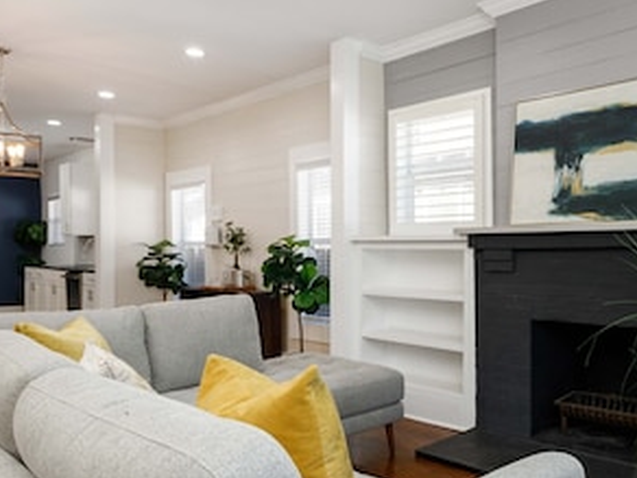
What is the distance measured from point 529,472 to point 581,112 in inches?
101

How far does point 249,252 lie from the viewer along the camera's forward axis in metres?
6.45

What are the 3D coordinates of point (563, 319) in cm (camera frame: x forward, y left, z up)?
(302, -135, -44)

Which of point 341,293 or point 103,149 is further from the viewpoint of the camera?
point 103,149

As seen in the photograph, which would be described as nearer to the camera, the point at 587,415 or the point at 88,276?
the point at 587,415

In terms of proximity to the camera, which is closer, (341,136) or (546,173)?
(546,173)

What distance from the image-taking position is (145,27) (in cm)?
473

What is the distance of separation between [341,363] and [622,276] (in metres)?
1.65

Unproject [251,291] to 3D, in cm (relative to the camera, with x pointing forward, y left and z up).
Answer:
(607, 57, -52)

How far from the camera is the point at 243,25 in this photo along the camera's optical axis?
14.8 ft

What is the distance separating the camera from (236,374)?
1.60 meters

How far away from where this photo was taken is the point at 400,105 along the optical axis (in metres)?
4.67

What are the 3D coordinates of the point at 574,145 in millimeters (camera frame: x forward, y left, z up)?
(3183, -1471, 545)

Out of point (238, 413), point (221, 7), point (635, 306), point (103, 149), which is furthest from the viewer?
point (103, 149)

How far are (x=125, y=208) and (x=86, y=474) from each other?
6.80m

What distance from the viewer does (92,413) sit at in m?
1.25

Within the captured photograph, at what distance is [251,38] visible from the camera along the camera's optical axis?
4782 millimetres

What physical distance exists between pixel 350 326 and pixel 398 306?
41 cm

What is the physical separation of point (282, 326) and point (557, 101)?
11.9 ft

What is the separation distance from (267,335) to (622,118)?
3.89 meters

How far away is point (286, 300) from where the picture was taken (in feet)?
20.0

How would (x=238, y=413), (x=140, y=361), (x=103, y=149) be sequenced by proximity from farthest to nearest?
(x=103, y=149) > (x=140, y=361) > (x=238, y=413)

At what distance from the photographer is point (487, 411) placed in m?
3.44
